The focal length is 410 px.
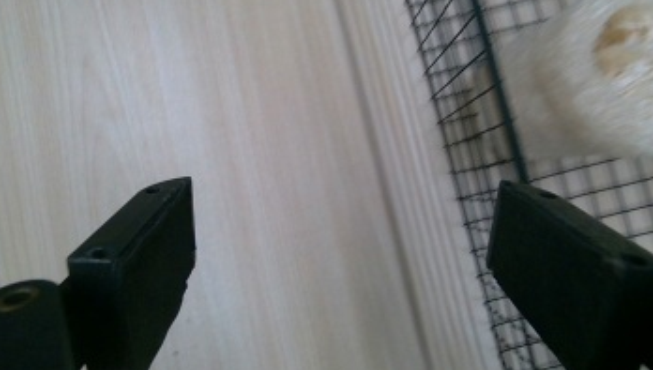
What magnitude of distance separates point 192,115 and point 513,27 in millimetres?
176

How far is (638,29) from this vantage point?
137 mm

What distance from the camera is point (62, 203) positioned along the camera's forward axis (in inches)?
8.19

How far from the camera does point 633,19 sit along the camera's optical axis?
0.137 m

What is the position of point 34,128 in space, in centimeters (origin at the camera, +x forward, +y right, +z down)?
(20.9, -15.8, -3.0)

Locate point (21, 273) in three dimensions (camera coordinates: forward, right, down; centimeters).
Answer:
(20.6, -16.1, 4.7)

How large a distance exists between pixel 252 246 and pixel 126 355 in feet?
0.472

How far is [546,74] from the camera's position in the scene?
14.6cm

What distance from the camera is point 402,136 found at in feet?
0.706

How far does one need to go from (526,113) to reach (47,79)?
0.778 ft

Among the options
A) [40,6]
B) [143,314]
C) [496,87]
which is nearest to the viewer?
[143,314]

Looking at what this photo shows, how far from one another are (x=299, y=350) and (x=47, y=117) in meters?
0.182

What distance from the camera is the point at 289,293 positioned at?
0.689 feet

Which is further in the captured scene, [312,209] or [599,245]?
[312,209]

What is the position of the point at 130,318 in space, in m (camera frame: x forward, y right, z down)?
(0.066, -0.032, 0.022)

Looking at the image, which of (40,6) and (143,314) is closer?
(143,314)

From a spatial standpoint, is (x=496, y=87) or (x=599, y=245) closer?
(x=599, y=245)

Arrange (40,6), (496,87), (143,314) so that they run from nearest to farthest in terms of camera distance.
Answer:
1. (143,314)
2. (496,87)
3. (40,6)

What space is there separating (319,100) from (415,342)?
13.3cm

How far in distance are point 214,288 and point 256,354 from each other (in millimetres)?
39

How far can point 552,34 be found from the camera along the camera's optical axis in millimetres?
145

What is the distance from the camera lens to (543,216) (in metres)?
0.083

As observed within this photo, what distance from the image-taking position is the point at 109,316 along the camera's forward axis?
64 millimetres
